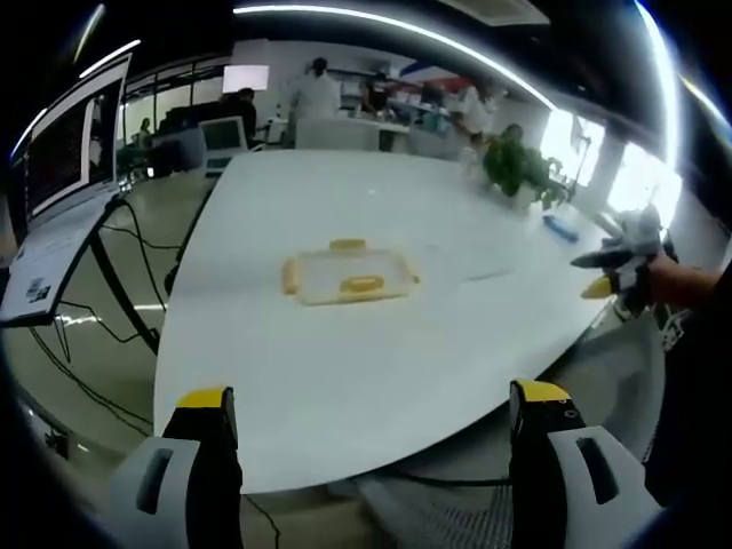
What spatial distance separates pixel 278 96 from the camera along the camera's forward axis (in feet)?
9.85

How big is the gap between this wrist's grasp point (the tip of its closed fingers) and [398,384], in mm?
146

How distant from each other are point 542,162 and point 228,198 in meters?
1.08

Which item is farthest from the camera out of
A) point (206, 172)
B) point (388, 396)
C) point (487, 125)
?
point (206, 172)

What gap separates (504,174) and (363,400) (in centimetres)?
93.7

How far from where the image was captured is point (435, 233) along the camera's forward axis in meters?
0.53

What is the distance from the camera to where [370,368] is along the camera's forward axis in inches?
10.19

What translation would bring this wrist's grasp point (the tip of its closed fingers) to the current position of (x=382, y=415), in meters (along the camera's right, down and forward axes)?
(0.012, 0.093, 0.093)

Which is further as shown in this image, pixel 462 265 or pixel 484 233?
pixel 484 233

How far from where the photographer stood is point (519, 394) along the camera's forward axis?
8.1cm

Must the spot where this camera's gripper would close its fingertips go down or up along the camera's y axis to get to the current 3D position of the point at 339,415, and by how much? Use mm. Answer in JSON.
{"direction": "down", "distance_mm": 89}

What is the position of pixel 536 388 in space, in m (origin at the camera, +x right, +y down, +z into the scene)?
(0.073, 0.051, 0.081)

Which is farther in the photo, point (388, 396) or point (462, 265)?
point (462, 265)

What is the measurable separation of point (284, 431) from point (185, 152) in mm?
4242

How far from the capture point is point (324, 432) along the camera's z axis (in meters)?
0.19

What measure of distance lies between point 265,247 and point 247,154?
2.616 feet

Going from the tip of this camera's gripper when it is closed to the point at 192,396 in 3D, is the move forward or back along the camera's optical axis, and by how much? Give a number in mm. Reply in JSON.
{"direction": "back", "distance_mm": 48}

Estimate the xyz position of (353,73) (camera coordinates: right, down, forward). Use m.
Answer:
(-0.365, -3.876, 3.471)

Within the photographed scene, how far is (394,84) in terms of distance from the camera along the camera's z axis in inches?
144.38

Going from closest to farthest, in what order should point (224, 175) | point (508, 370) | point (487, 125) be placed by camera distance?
point (508, 370) < point (224, 175) < point (487, 125)

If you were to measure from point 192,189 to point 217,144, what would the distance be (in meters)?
1.08

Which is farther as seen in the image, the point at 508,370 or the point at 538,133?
the point at 538,133

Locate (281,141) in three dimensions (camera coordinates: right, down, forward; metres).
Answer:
(-1.130, -1.662, 2.535)

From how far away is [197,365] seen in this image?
0.21m

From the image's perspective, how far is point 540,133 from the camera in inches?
159.23

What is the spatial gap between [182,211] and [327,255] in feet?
7.84

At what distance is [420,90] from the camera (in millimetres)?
3759
